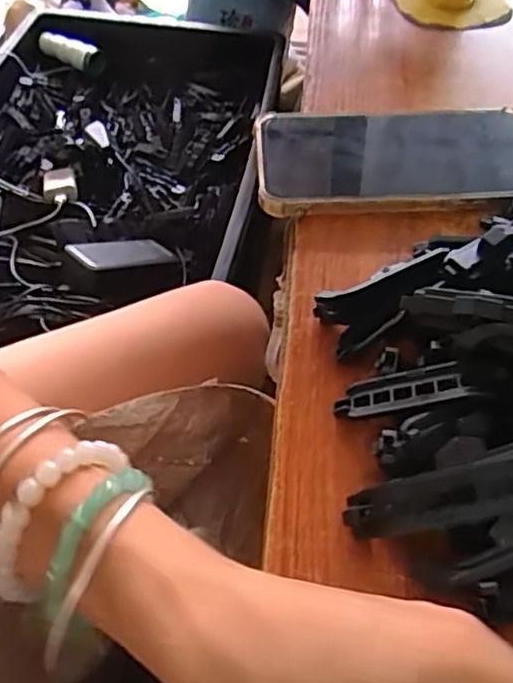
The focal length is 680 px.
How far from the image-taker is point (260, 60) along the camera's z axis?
980 mm

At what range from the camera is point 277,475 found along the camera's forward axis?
284mm

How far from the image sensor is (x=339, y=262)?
0.355m

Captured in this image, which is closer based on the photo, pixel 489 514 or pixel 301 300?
pixel 489 514

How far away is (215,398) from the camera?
0.353 metres

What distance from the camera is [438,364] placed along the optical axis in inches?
11.34

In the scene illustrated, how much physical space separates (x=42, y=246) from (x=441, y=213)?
57.4cm

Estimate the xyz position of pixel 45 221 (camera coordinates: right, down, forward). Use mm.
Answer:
(-262, -150, 837)

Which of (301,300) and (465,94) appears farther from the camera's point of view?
(465,94)

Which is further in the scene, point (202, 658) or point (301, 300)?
point (301, 300)

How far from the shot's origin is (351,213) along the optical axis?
0.371 meters

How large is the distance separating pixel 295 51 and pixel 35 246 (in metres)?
0.894

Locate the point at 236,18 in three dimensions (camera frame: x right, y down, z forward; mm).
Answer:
(-33, -535, 1080)

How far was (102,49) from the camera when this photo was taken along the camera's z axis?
103.7cm

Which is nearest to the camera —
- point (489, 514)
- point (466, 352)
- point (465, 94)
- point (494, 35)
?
point (489, 514)

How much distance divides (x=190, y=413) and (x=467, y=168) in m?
0.206

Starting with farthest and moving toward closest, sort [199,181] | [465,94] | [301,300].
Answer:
[199,181] → [465,94] → [301,300]

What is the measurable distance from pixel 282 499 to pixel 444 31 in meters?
0.388

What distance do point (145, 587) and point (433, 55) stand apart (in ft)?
1.432

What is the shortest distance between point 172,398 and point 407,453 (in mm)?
124

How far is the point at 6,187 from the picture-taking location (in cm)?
85.8

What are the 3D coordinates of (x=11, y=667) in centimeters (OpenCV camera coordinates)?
(-12.1, 16.0, 35.3)

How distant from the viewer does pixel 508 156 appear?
1.263ft
